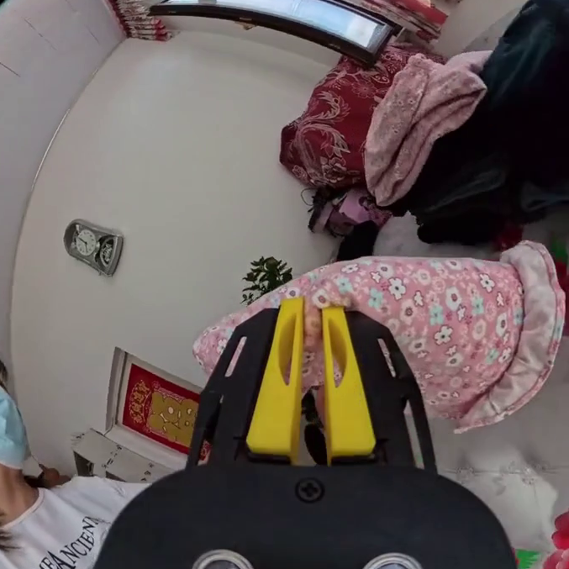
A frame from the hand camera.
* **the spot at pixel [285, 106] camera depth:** 49 inches
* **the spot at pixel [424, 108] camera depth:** 11 inches
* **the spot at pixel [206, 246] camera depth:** 51 inches
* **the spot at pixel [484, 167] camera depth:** 11 inches
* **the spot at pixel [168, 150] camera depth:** 47 inches
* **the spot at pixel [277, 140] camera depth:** 50 inches
